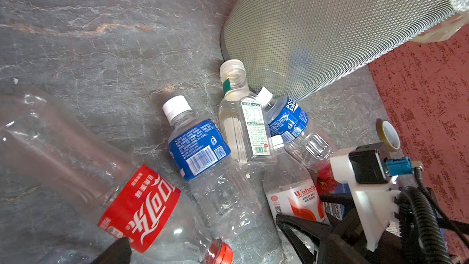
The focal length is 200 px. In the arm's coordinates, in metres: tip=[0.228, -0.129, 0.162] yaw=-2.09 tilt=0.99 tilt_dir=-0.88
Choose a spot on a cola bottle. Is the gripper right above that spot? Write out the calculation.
Cola bottle: pixel (137, 206)
Spot straight below the gripper: (170, 242)
Error right in the picture ≈ -0.033 m
Error up in the picture ≈ 0.026 m
Picture right, in the arm's axes = (cos(yaw), sin(yaw)) = (cos(-2.09), sin(-2.09)) = (-0.496, -0.868)
Picture up, in the arm's axes = (-sin(yaw), cos(yaw)) = (0.868, -0.496)
Move = error right × picture right + error up × picture up = -0.033 × (-0.496, -0.868) + 0.026 × (0.868, -0.496) = (0.039, 0.016) m
Target = tip + move = (0.228, -0.129) + (0.039, 0.016) = (0.267, -0.113) m
Distance to move = √(0.039² + 0.016²) = 0.042 m
Lined up (within 0.02 m)? 0.042 ≥ 0.02, so no
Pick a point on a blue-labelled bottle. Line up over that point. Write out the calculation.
Blue-labelled bottle: pixel (197, 149)
Spot straight below the gripper: (170, 242)
Error right in the picture ≈ 0.018 m
Error up in the picture ≈ 0.084 m
Picture right, in the arm's axes = (cos(yaw), sin(yaw)) = (cos(-2.09), sin(-2.09)) = (-0.496, -0.868)
Picture up, in the arm's axes = (-sin(yaw), cos(yaw)) = (0.868, -0.496)
Move = error right × picture right + error up × picture up = 0.018 × (-0.496, -0.868) + 0.084 × (0.868, -0.496) = (0.064, -0.057) m
Target = tip + move = (0.228, -0.129) + (0.064, -0.057) = (0.292, -0.186) m
Distance to move = √(0.064² + (-0.057)²) = 0.086 m
Lined up before moving (within 0.02 m)? 0.086 ≥ 0.02, so no
